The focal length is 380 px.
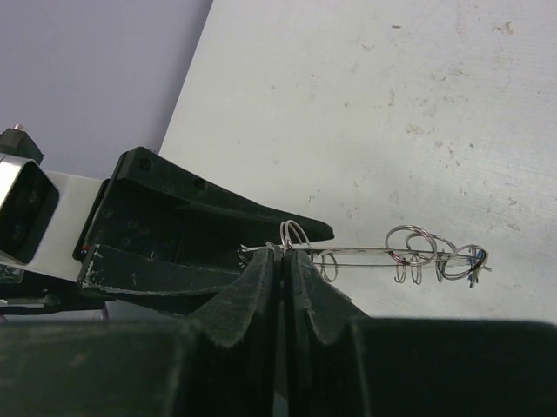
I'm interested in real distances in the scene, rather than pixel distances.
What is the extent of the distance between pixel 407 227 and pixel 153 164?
0.292 metres

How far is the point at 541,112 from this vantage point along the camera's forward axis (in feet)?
1.149

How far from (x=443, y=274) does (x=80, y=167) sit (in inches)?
23.17

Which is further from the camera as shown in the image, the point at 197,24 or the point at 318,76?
the point at 197,24

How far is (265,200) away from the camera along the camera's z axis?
1.782 ft

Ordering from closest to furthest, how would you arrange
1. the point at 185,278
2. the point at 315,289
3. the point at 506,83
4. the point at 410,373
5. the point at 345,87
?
the point at 410,373
the point at 315,289
the point at 185,278
the point at 506,83
the point at 345,87

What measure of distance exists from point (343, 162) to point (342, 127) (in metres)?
0.048

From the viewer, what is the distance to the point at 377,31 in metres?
0.476

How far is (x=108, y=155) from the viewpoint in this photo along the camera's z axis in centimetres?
67.7

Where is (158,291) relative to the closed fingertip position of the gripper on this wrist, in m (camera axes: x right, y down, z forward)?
(-0.062, 0.024, 0.044)

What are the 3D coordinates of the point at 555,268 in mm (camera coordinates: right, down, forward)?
(246, 54, 324)

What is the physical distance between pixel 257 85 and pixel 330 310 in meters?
0.554

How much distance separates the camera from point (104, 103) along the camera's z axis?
64.3cm

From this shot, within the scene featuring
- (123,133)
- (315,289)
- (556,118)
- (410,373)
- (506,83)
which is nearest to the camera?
(410,373)

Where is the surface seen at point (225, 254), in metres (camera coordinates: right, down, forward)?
(-0.032, 0.028, 0.233)

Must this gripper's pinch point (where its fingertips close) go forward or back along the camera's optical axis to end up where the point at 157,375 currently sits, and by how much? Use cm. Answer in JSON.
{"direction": "back", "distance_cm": 11.6}

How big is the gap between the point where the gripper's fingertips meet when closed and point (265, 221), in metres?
0.065

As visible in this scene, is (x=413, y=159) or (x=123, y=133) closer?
(x=413, y=159)

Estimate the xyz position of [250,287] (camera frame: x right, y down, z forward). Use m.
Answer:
(-0.007, 0.021, 0.100)

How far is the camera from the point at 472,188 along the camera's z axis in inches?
14.84

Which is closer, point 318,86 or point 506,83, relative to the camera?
point 506,83

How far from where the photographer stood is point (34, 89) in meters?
0.564

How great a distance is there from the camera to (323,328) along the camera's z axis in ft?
0.225

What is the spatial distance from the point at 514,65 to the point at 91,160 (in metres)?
0.634

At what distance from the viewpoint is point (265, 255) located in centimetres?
12.9

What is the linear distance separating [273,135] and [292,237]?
0.356 m

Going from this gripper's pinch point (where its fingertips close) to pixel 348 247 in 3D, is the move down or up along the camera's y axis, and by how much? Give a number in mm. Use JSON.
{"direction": "down", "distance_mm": 27}
